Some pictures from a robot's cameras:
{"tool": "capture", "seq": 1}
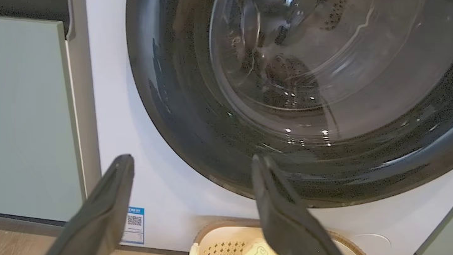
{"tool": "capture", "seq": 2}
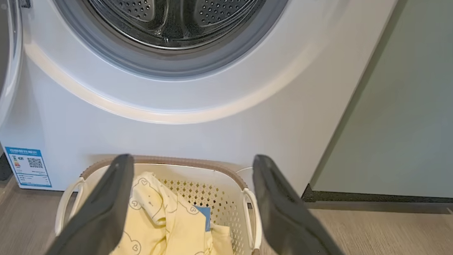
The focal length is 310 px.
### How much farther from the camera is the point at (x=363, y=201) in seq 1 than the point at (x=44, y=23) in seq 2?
65 millimeters

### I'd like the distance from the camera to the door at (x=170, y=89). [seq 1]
383 millimeters

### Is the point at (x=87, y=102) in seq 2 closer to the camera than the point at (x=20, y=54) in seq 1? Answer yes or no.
No

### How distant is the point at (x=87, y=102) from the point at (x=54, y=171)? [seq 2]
205 millimeters

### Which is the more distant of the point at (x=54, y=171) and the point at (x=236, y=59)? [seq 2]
The point at (x=54, y=171)

